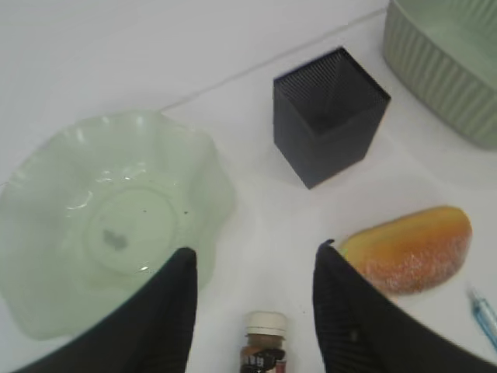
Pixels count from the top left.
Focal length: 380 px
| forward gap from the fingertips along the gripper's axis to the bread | 15.6 cm |
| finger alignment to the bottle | 0.7 cm to the right, 15.9 cm down |
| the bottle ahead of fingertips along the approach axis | 12.0 cm |
